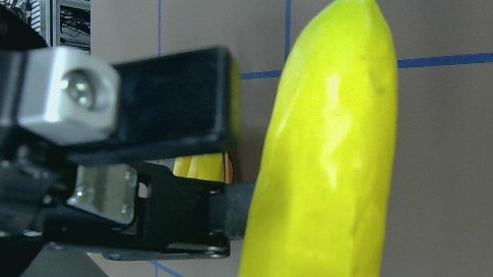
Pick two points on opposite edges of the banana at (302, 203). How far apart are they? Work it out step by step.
Real span ~ 3.8 cm
Endpoints: (252, 199), (386, 212)
Span in pixels = sqrt((386 - 252)**2 + (212 - 199)**2) = 135 px
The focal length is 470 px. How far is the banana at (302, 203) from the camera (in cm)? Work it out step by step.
Distance = focal length * real span / span in pixels = 470 * 3.8 / 135 = 13.2 cm
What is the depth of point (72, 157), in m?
0.112
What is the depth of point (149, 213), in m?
0.184
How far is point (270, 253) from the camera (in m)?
0.129
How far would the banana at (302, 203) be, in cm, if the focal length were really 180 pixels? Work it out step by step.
Distance = focal length * real span / span in pixels = 180 * 3.8 / 135 = 5.1 cm
